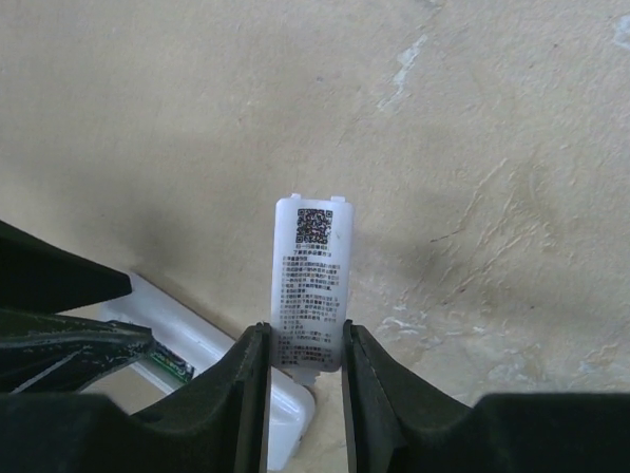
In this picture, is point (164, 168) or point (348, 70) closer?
point (348, 70)

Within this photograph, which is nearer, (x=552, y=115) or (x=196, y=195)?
(x=552, y=115)

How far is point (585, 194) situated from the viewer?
156mm

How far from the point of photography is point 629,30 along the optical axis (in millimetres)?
141

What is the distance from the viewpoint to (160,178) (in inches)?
9.23

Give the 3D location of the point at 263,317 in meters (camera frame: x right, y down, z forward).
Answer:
(-0.026, 0.040, 0.226)

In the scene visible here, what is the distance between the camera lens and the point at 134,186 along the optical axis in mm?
243

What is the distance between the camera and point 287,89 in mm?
194

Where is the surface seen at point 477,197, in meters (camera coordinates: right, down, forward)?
(0.060, -0.014, 0.171)

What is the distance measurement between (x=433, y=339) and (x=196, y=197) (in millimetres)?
130

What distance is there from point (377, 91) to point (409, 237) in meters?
0.06

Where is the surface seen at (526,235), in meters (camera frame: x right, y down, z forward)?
(0.077, 0.000, 0.166)

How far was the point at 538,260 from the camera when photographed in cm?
16.6

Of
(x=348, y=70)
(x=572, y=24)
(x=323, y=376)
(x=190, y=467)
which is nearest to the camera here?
(x=190, y=467)

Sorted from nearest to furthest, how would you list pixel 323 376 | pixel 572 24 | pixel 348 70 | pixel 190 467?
pixel 190 467 < pixel 572 24 < pixel 348 70 < pixel 323 376

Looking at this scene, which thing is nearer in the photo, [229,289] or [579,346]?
[579,346]

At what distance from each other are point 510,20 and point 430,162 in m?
0.05

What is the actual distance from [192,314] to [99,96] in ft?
0.41

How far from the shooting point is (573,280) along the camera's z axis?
16.3cm

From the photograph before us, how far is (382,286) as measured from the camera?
7.68 inches

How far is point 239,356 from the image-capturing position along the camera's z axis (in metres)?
0.10

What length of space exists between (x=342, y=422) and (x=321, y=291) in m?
0.11
